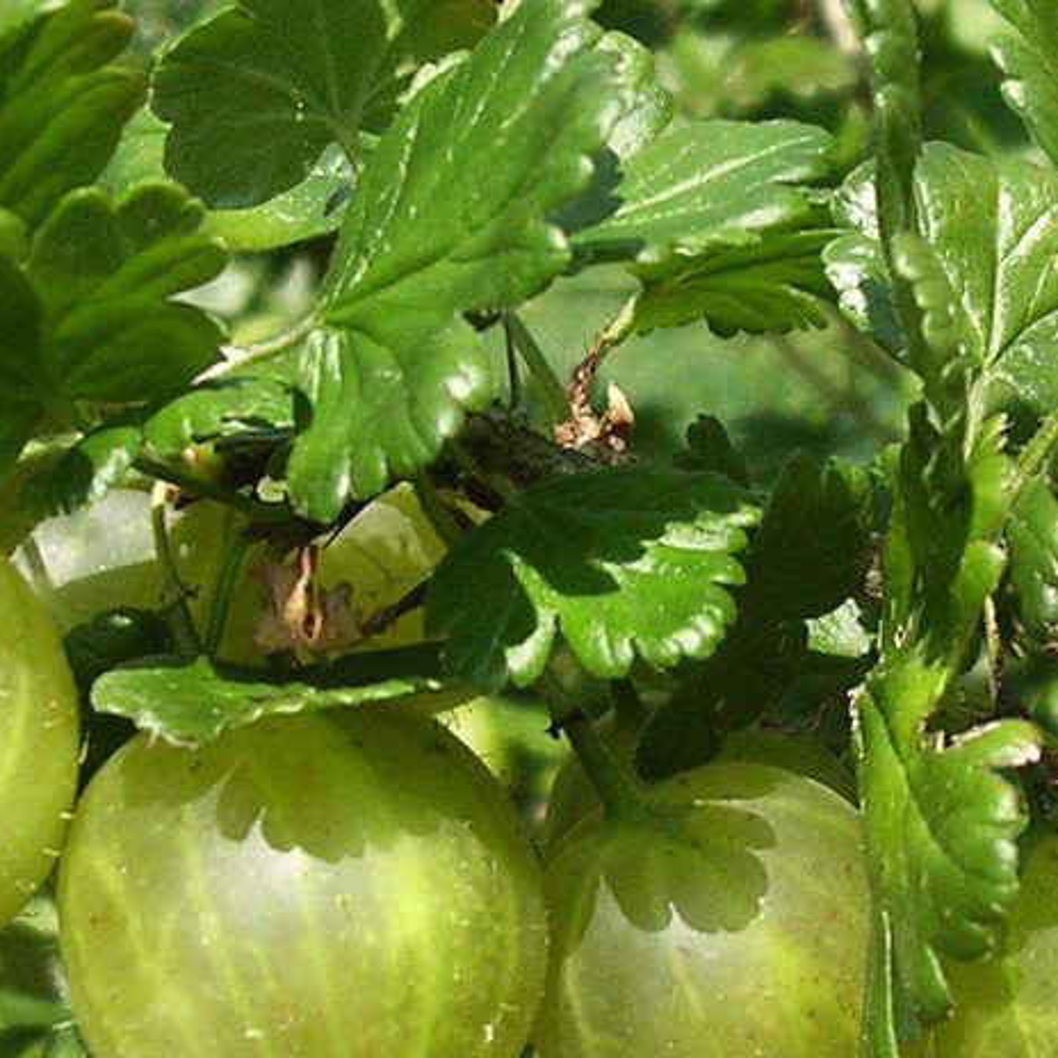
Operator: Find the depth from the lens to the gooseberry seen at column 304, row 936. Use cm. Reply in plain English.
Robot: That's 13.2 centimeters.
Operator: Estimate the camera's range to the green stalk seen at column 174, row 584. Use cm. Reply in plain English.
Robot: The camera is 14.1 centimeters from the green stalk seen at column 174, row 584.
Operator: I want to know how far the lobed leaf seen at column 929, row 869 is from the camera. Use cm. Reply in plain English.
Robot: That's 12.4 centimeters.
